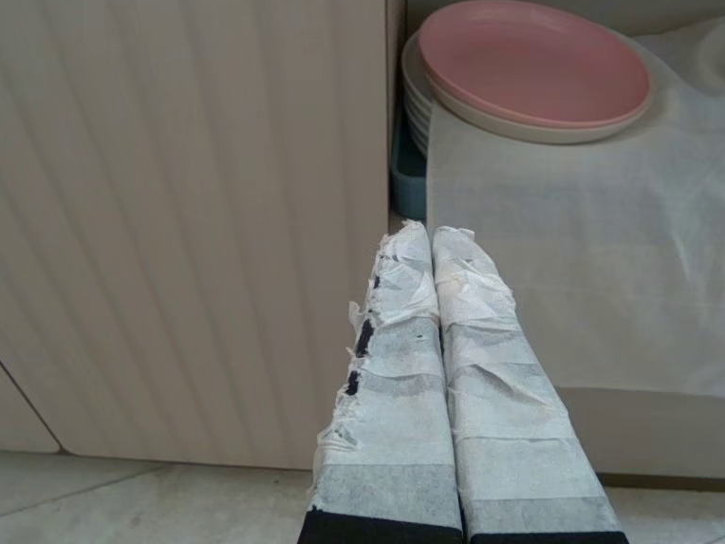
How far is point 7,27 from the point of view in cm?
37.9

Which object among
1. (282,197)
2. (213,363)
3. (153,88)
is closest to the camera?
(153,88)

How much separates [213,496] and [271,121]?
0.56 meters

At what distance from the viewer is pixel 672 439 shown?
0.68 metres

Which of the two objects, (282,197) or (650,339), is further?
(650,339)

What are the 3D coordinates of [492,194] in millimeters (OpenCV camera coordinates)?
(100, -60, 474)

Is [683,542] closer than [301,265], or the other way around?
[301,265]

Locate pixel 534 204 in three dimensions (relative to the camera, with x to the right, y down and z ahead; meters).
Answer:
(0.133, -0.052, 0.474)

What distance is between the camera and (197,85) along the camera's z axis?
394 mm

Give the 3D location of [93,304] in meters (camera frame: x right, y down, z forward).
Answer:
(-0.240, 0.029, 0.557)

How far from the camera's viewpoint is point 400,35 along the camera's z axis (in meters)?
0.53

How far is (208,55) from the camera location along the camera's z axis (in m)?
0.38

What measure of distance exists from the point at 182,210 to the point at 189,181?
0.095ft

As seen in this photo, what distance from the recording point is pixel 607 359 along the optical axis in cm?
56.0

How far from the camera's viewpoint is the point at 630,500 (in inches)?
29.88

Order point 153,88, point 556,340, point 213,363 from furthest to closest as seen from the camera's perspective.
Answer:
point 213,363
point 556,340
point 153,88

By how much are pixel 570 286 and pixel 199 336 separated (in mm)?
335

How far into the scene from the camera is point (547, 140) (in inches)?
18.28

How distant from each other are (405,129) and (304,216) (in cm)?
13.5

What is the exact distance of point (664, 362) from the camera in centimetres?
55.2

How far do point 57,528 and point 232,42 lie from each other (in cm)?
68.0

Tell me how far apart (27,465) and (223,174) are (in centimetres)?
62.4

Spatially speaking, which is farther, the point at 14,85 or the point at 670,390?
the point at 670,390
